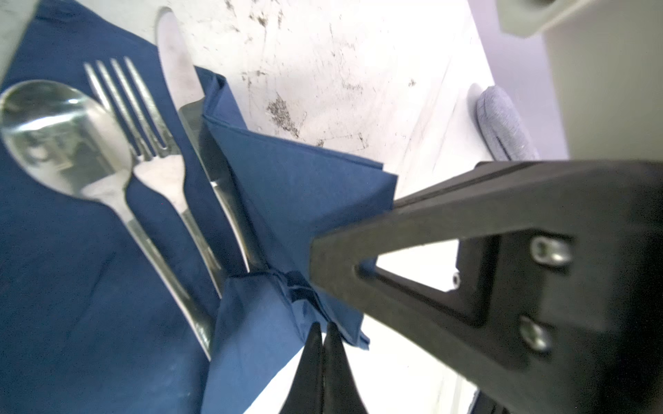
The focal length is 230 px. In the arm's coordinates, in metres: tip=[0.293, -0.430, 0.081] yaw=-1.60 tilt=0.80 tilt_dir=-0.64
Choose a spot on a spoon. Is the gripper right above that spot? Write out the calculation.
Spoon: pixel (63, 138)
Where the gripper would land: (280, 310)
Offset right in the image ≈ -0.095 m
Offset up in the image ≈ 0.074 m
Image right, in the arm's axes = (cos(yaw), sin(yaw)) = (cos(-1.60), sin(-1.60)) = (-0.029, -1.000)
Image up, in the arm's axes = (-sin(yaw), cos(yaw)) = (1.000, -0.029)
Move = offset right × image right + offset up × image up = -0.095 × (-0.029, -1.000) + 0.074 × (1.000, -0.029) = (0.077, 0.093) m
New position = tip + move = (0.293, -0.430) + (0.077, 0.093) = (0.370, -0.337) m
Length of the move = √(0.077² + 0.093²) = 0.121 m
Lined up (within 0.02 m)? 0.121 ≥ 0.02, so no
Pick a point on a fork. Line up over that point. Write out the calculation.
Fork: pixel (160, 170)
Where the gripper would land: (280, 310)
Offset right in the image ≈ -0.064 m
Offset up in the image ≈ 0.070 m
Image right, in the arm's axes = (cos(yaw), sin(yaw)) = (cos(-1.60), sin(-1.60)) = (-0.029, -1.000)
Image up, in the arm's axes = (-sin(yaw), cos(yaw)) = (1.000, -0.029)
Move = offset right × image right + offset up × image up = -0.064 × (-0.029, -1.000) + 0.070 × (1.000, -0.029) = (0.072, 0.062) m
New position = tip + move = (0.293, -0.430) + (0.072, 0.062) = (0.365, -0.368) m
Length of the move = √(0.072² + 0.062²) = 0.095 m
Lined up before moving (within 0.02 m)? 0.095 ≥ 0.02, so no
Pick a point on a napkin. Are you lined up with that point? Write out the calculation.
Napkin: pixel (100, 348)
Where the gripper would land: (280, 310)
Offset right in the image ≈ -0.079 m
Offset up in the image ≈ -0.006 m
Image right, in the arm's axes = (cos(yaw), sin(yaw)) = (cos(-1.60), sin(-1.60)) = (-0.029, -1.000)
Image up, in the arm's axes = (-sin(yaw), cos(yaw)) = (1.000, -0.029)
Move = offset right × image right + offset up × image up = -0.079 × (-0.029, -1.000) + (-0.006) × (1.000, -0.029) = (-0.004, 0.079) m
New position = tip + move = (0.293, -0.430) + (-0.004, 0.079) = (0.289, -0.351) m
Length of the move = √((-0.004)² + 0.079²) = 0.079 m
Lined up (within 0.02 m)? 0.079 ≥ 0.02, so no
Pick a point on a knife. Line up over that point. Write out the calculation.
Knife: pixel (183, 82)
Where the gripper would land: (280, 310)
Offset right in the image ≈ -0.058 m
Offset up in the image ≈ 0.118 m
Image right, in the arm's axes = (cos(yaw), sin(yaw)) = (cos(-1.60), sin(-1.60)) = (-0.029, -1.000)
Image up, in the arm's axes = (-sin(yaw), cos(yaw)) = (1.000, -0.029)
Move = offset right × image right + offset up × image up = -0.058 × (-0.029, -1.000) + 0.118 × (1.000, -0.029) = (0.120, 0.055) m
New position = tip + move = (0.293, -0.430) + (0.120, 0.055) = (0.413, -0.375) m
Length of the move = √(0.120² + 0.055²) = 0.132 m
Lined up before moving (within 0.02 m)? 0.132 ≥ 0.02, so no
